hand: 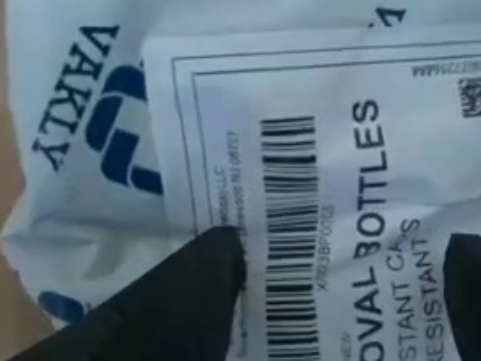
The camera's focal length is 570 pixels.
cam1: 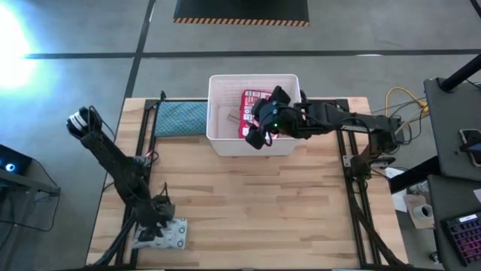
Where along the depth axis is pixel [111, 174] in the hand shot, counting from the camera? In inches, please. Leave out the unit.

4.5

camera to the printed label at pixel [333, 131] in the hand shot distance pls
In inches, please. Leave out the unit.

4.4

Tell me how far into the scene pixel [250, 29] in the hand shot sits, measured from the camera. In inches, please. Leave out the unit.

4.3

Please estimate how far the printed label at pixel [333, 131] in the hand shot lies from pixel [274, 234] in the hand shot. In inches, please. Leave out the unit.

0.9

